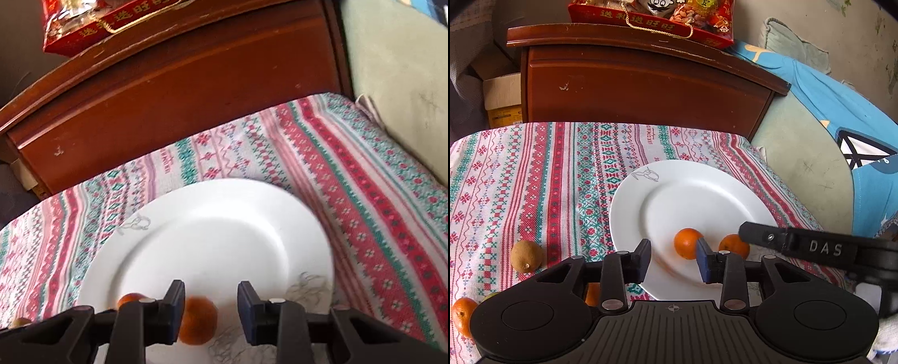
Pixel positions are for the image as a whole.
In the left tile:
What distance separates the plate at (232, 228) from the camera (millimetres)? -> The plate at (232, 228) appears at a camera distance of 240 mm.
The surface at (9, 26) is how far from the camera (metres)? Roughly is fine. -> The surface at (9, 26) sits 0.56 m from the camera.
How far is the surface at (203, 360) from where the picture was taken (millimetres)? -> From where the picture was taken, the surface at (203, 360) is about 158 mm away.
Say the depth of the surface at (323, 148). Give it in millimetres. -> The surface at (323, 148) sits 283 mm from the camera.
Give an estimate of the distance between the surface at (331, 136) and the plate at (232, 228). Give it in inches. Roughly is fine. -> Going straight from the surface at (331, 136) to the plate at (232, 228) covers 6 in.
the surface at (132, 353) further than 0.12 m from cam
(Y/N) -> N
